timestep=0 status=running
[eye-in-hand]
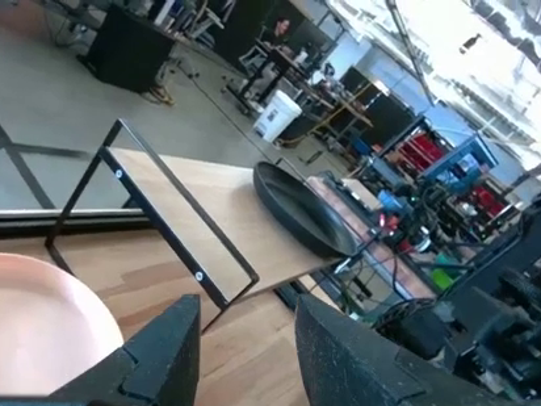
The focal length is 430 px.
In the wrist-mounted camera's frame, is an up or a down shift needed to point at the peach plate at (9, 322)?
Down

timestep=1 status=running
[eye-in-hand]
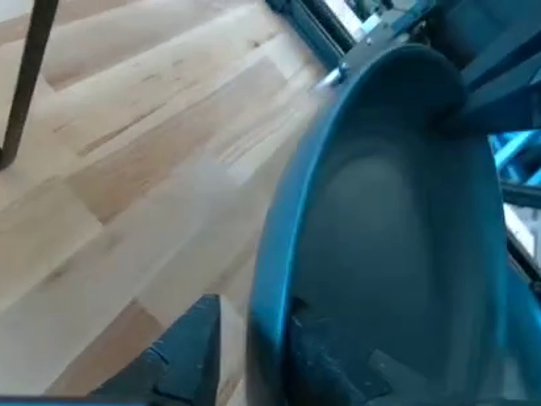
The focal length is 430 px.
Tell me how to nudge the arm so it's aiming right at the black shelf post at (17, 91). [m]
0.098 m left; 0.053 m up

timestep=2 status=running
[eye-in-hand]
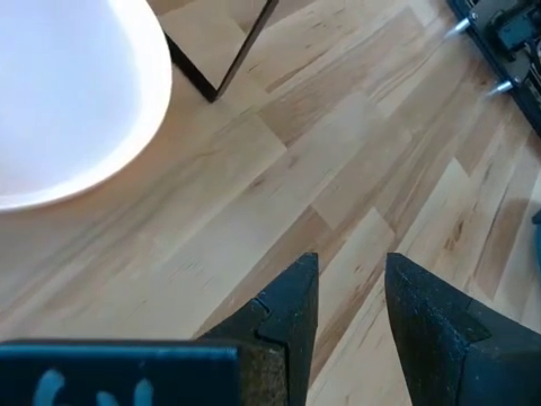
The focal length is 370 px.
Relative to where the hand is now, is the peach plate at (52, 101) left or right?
Left

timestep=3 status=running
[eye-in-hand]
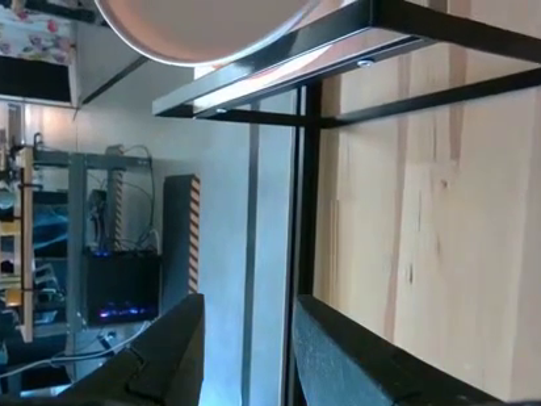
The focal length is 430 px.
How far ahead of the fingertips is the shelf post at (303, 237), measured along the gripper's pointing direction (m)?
Roughly 0.302 m

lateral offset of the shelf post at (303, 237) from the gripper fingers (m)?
0.076 m right

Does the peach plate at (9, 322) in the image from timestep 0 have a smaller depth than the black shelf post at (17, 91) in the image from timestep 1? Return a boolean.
False

